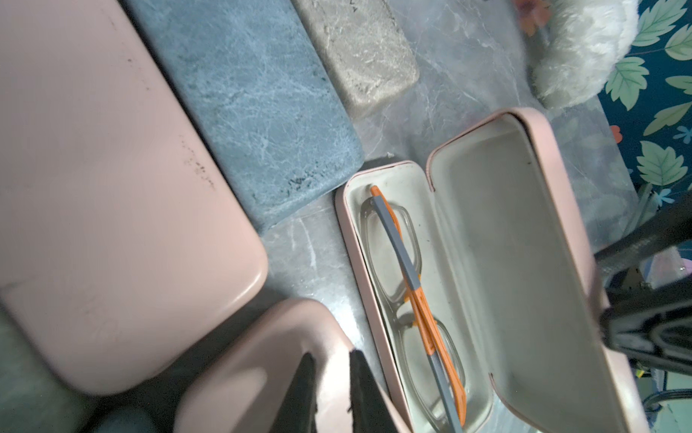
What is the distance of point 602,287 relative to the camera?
116 mm

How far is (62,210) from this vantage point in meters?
0.074

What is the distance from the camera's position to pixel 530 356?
0.498ft

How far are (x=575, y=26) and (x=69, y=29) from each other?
40.3 centimetres

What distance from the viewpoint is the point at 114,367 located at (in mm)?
75

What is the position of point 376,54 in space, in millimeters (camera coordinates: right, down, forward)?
(17, -86, 145)

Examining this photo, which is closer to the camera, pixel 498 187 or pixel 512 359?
pixel 498 187

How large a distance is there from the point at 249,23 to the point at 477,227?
0.159 meters

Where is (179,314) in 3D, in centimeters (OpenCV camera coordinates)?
(-5.7, 3.1, 8.5)

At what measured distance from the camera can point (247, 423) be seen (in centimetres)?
8.6

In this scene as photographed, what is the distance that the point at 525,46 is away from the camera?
1.031 ft

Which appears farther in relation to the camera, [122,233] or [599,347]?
[599,347]

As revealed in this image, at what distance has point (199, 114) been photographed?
0.310 feet

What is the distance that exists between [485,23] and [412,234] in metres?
0.252

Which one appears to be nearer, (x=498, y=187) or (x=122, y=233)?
(x=122, y=233)

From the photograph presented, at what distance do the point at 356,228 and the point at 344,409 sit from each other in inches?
3.25

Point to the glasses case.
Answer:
[406, 188]

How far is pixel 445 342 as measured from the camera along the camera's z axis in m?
0.172
